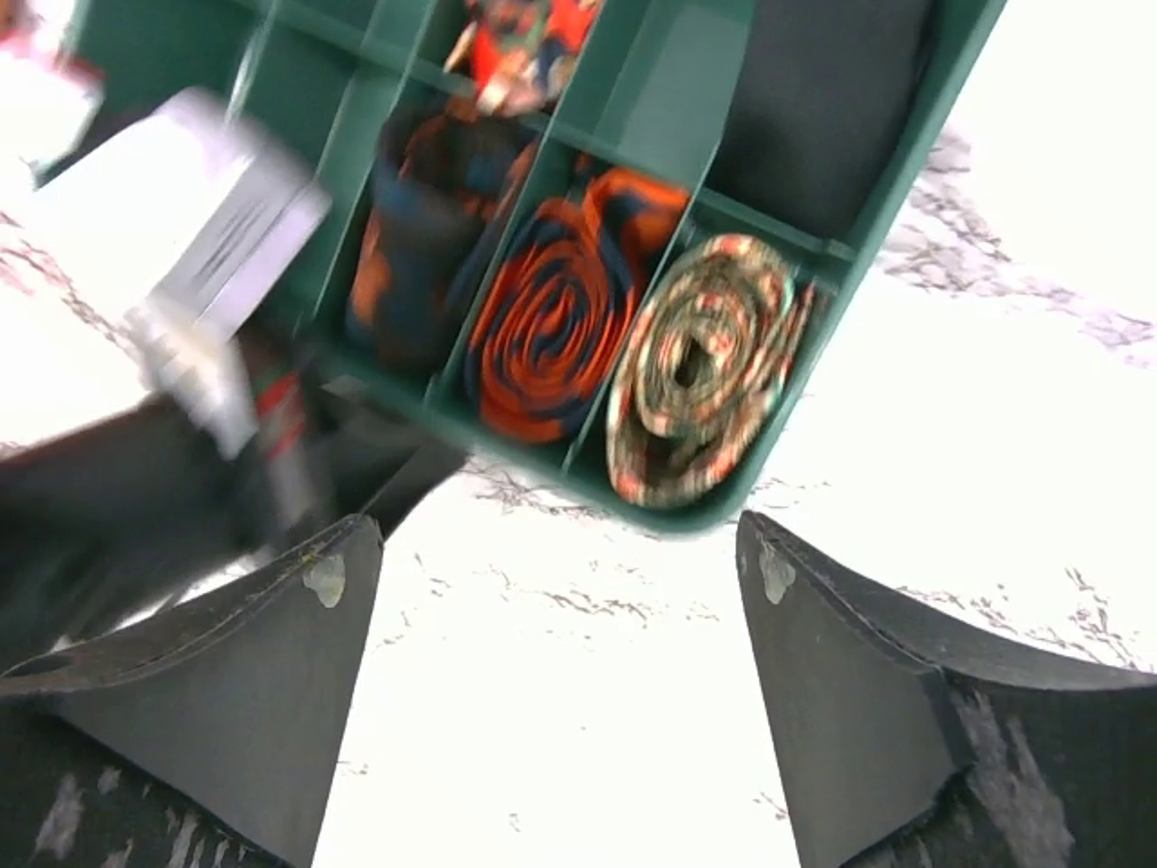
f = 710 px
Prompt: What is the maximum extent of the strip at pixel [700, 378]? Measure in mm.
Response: Around 103 millimetres

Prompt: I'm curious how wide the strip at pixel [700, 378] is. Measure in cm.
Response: Around 5.8 centimetres

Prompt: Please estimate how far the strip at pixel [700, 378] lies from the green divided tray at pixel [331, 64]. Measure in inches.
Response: Around 9.1 inches

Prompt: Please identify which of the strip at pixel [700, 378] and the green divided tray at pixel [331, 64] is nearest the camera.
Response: The strip

